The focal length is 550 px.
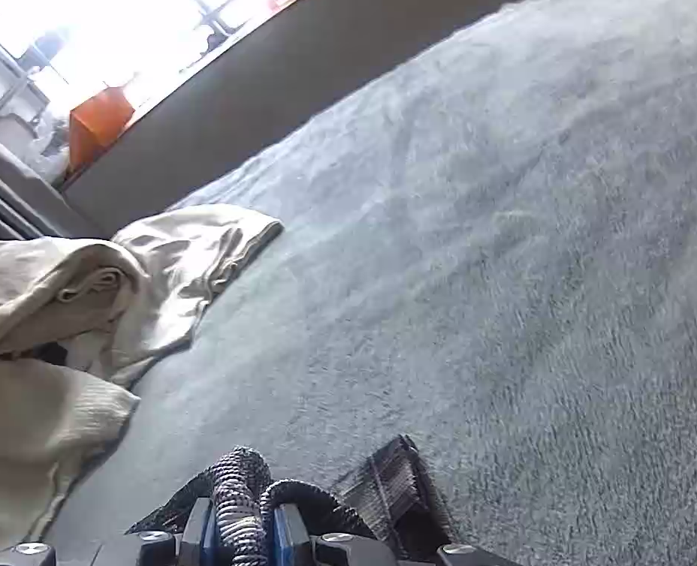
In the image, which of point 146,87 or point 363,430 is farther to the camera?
point 146,87

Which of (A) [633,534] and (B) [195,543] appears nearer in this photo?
(B) [195,543]

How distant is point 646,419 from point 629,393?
15 mm

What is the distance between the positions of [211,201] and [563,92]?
50.8 cm

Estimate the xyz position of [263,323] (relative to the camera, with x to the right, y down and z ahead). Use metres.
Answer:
(-0.064, 0.031, 0.421)

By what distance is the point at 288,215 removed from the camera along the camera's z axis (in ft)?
1.85

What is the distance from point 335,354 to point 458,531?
0.16 meters

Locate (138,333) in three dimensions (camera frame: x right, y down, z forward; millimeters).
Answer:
(-210, 48, 535)

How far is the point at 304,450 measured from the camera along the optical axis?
28.9 centimetres

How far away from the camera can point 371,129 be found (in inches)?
23.94

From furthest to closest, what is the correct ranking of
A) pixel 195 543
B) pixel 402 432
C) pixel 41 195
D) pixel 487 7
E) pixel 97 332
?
pixel 41 195
pixel 487 7
pixel 97 332
pixel 402 432
pixel 195 543

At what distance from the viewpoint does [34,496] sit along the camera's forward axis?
41.7 cm

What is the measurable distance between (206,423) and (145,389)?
0.13 meters

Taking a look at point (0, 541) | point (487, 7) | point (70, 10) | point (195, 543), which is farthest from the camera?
point (70, 10)

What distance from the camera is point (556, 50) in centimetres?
48.4

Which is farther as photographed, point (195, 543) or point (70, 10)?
point (70, 10)

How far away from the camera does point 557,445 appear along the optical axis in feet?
0.68

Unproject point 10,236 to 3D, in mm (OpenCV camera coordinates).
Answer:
(-922, -160, 1354)

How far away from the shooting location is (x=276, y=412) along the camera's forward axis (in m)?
0.33

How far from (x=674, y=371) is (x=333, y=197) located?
380mm

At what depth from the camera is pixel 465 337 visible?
284 mm

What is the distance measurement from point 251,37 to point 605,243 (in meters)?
1.28

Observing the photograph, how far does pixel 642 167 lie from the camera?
296 millimetres
